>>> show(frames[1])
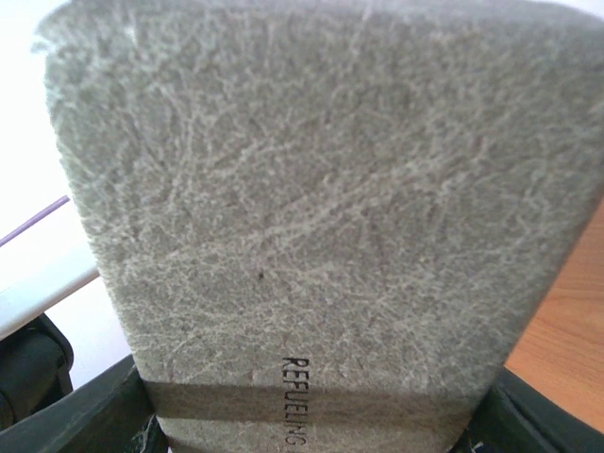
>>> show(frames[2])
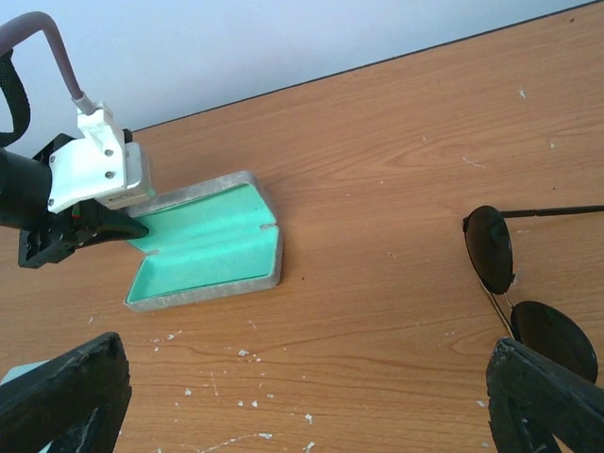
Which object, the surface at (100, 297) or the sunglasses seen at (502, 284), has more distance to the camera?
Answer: surface at (100, 297)
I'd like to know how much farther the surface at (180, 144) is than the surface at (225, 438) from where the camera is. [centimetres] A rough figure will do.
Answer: 28
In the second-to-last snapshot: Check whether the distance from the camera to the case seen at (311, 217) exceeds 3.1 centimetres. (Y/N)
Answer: Y
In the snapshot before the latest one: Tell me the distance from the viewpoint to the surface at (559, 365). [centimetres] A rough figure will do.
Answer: 30
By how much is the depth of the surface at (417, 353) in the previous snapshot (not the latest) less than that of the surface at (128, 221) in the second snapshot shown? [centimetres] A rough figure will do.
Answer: 28
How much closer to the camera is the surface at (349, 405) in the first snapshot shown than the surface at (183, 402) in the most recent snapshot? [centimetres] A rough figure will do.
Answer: 23
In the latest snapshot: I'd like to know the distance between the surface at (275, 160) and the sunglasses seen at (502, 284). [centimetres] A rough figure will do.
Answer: 29
